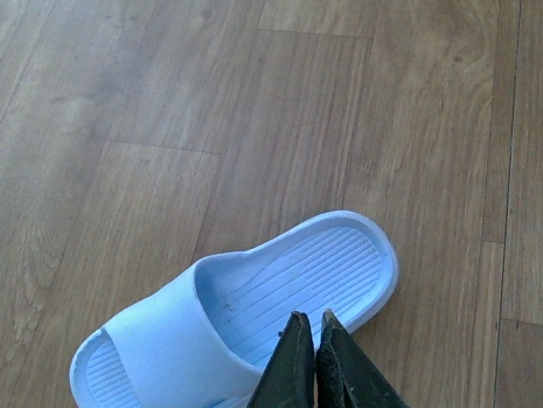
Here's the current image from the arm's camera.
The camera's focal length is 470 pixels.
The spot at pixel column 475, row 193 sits 367mm from the camera.
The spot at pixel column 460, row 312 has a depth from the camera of 333mm.
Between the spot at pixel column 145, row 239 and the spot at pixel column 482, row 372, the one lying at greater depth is the spot at pixel column 145, row 239.
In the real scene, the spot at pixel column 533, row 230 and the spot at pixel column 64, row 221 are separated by 377mm, point to point.
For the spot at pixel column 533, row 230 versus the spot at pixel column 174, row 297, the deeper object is the spot at pixel column 533, row 230.
